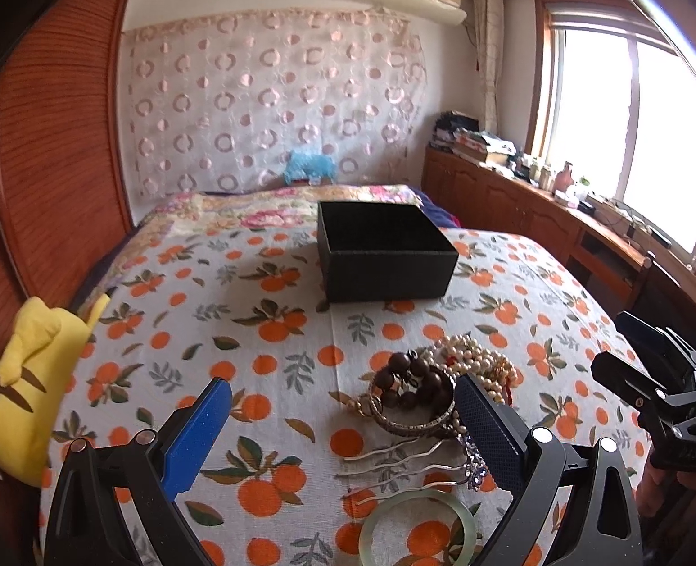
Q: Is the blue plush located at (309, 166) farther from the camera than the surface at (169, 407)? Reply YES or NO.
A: YES.
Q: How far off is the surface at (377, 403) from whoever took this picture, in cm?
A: 17.5
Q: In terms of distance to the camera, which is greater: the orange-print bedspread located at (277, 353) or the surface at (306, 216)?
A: surface at (306, 216)
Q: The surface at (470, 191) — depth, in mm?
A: 1703
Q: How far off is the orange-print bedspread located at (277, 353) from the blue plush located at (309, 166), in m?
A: 1.955
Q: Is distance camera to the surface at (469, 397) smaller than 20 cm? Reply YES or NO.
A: YES.
